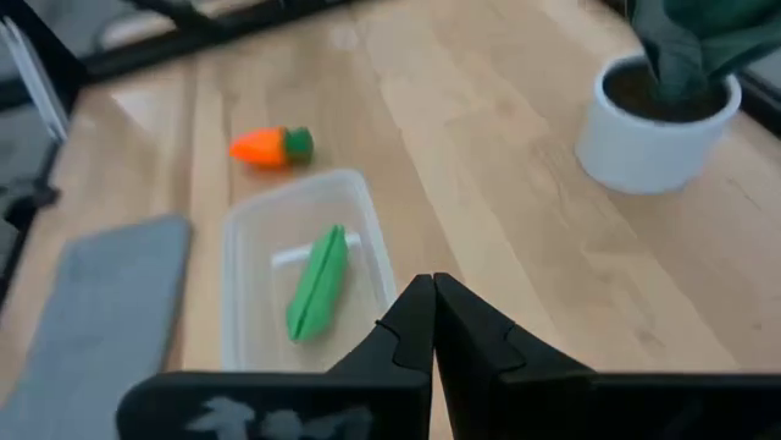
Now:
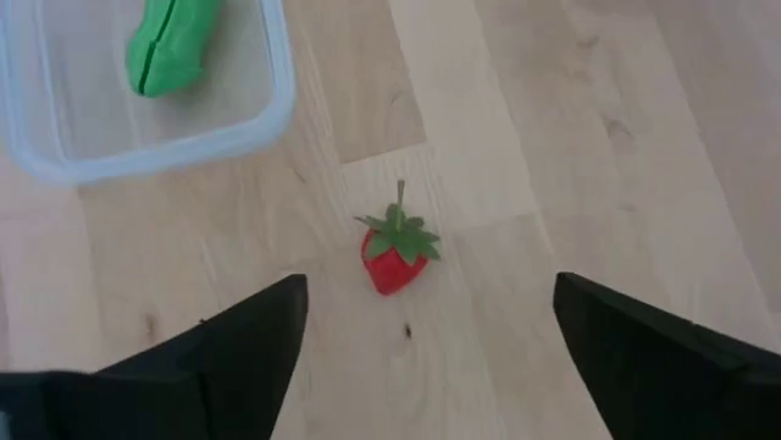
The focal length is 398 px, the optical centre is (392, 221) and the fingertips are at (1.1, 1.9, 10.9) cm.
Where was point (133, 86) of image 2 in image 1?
[290, 337]
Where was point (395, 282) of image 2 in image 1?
out of view
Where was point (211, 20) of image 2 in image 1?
[339, 283]
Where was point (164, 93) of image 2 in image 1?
[303, 341]
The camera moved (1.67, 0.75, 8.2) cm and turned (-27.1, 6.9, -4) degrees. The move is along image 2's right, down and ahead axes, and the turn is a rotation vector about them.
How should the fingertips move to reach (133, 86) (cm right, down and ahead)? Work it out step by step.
Same point in image 1: (290, 337)
Lens distortion: small
Corrected for the turn = (290, 337) rotated by (27.1, -6.9, 4) degrees = (237, 136)
Disparity in x = 237 − 133 = 104 px
Pixels from centre = 237 − 392 = -155 px
Depth = (focal length × move right − pixels from centre × move ahead) ÷ disparity = (398 × 1.67 − (-155) × 8.2) ÷ 104 = (664.66 − (-1271)) ÷ 104 = 1935.66 ÷ 104 = 18.6 cm
Right of the camera = (x − centre x) × depth ÷ focal length = (133 − 392) × 18.6 ÷ 398 = -12.1 cm
Down from the camera = (y − centre y) × depth ÷ focal length = (86 − 221) × 18.6 ÷ 398 = -6.3 cm
Offset = (right, down, depth) − fingertips = (-12.1, -6.3, 18.6) − (1.1, 1.9, 10.9) = (-13.2, -8.2, 7.7) cm
Would closing now pinch that exact spot? no
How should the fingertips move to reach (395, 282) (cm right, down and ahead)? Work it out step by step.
Same point in image 1: out of view, so can't triangulate
Estimated depth ≈ 18.1 cm
Right of the camera = (x − centre x) × depth ÷ focal length = (395 − 392) × 18.1 ÷ 398 = 0.1 cm
Down from the camera = (y − centre y) × depth ÷ focal length = (282 − 221) × 18.1 ÷ 398 = 2.8 cm
Offset = (right, down, depth) − fingertips = (0.1, 2.8, 18.1) − (1.1, 1.9, 10.9) = (-1.0, 0.9, 7.2) cm
Would closing now pinch that exact spot? no
